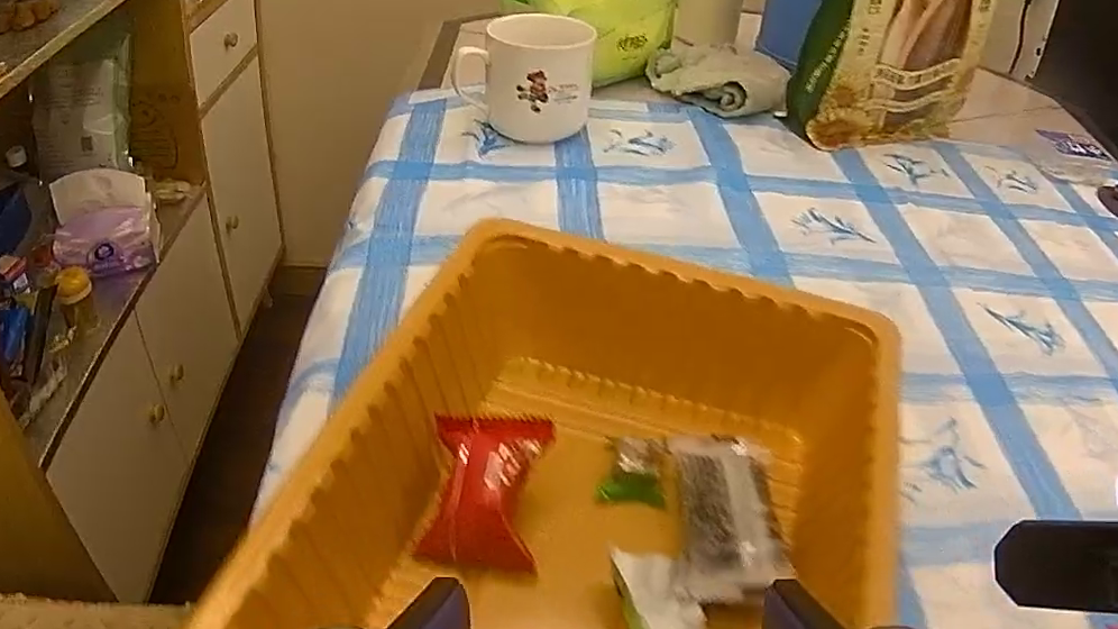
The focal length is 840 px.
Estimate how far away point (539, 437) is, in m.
0.346
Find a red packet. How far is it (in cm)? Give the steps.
Location: (483, 491)
Edge pixels: (472, 569), (494, 417)
Size in the image = sqrt((494 - 472)**2 + (569 - 417)**2) = 154 px
Actual size ~ 6.3 cm
Depth = focal length * actual size / size in the image = 840 * 6.3 / 154 = 34.4 cm
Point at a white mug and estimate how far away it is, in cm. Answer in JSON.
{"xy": [533, 75], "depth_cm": 56.8}
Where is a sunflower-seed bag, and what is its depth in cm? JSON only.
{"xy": [909, 19], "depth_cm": 60.4}
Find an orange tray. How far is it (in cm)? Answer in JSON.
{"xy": [674, 266], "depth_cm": 39.8}
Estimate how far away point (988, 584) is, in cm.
35.3
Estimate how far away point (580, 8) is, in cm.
66.1
